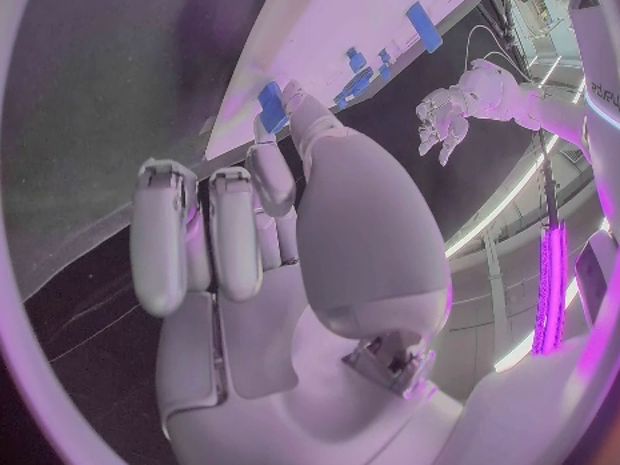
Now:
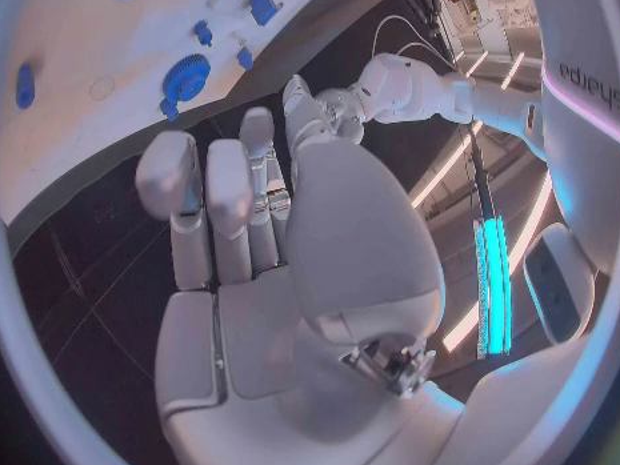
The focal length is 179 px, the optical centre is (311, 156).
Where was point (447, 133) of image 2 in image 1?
[522, 150]
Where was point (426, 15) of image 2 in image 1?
[501, 28]
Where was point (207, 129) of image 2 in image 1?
hidden
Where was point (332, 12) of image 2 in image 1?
hidden
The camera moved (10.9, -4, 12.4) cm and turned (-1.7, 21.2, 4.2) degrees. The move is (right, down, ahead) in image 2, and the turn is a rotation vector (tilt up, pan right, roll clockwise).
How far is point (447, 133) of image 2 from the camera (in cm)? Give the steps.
Same point in image 1: (522, 150)
Lens distortion: too large to triangulate
Estimated depth ≈ 131.6 cm
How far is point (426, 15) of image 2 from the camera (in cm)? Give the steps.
Same point in image 1: (501, 28)
Lens distortion: too large to triangulate
Estimated depth ≈ 54.9 cm
